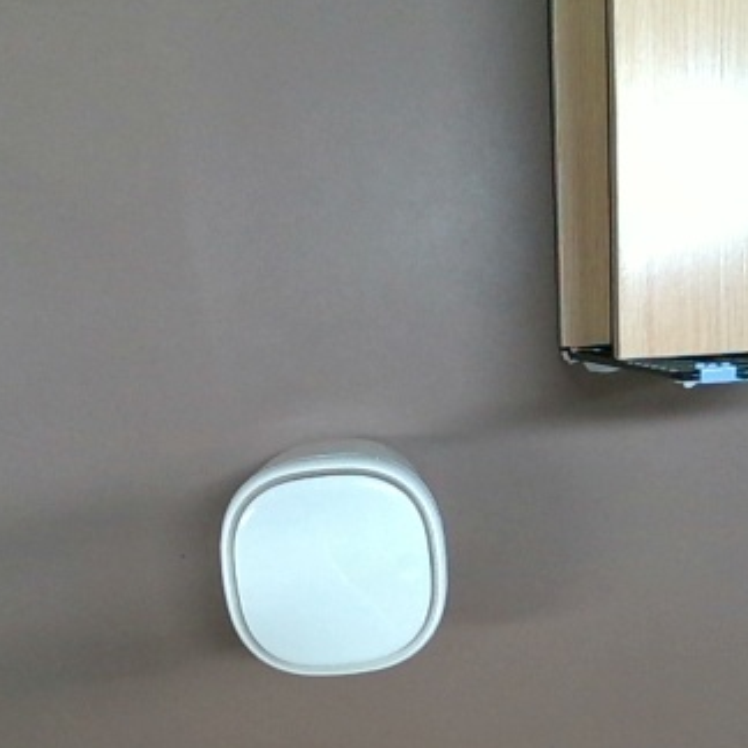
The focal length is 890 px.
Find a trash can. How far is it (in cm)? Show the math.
Position in the image: (338, 557)
Edges: (317, 451), (349, 675)
Apparent size = √((349 − 317)² + (675 − 451)²) = 226 px
Actual size ≈ 13.9 cm
Depth = focal length × actual size / apparent size = 890 × 13.9 / 226 = 54.7 cm
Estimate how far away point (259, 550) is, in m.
0.532
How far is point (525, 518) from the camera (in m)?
0.662
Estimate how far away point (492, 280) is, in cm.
62.9
